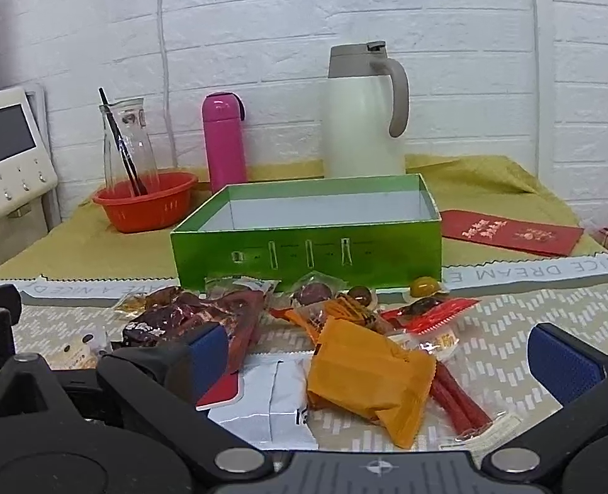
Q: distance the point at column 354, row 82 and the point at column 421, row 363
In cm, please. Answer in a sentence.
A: The distance separating the point at column 354, row 82 and the point at column 421, row 363 is roughly 48.1 centimeters.
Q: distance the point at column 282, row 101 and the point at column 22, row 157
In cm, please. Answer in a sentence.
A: The distance separating the point at column 282, row 101 and the point at column 22, row 157 is roughly 52.6 centimeters.
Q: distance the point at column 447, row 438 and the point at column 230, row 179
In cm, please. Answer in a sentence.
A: The distance separating the point at column 447, row 438 and the point at column 230, row 179 is roughly 58.7 centimeters.
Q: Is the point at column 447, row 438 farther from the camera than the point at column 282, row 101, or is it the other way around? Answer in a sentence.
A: As for the point at column 447, row 438 and the point at column 282, row 101, the farther away is the point at column 282, row 101.
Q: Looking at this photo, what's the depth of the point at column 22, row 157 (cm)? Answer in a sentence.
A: The picture puts the point at column 22, row 157 at a depth of 78.6 centimeters.
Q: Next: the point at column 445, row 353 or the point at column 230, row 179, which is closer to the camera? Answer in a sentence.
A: In this photo, of the point at column 445, row 353 and the point at column 230, row 179, the one closer to the camera is the point at column 445, row 353.
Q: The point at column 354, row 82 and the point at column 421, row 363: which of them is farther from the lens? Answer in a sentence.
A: Of the point at column 354, row 82 and the point at column 421, row 363, the one with the larger depth is the point at column 354, row 82.
